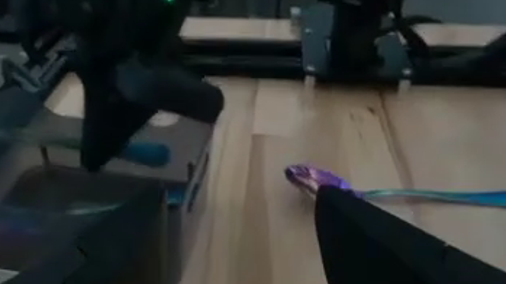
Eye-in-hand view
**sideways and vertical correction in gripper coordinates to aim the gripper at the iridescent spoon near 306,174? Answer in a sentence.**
Move 0.073 metres to the right and 0.117 metres down.

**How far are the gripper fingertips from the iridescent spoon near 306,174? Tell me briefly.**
About 0.300 metres from the iridescent spoon near 306,174.

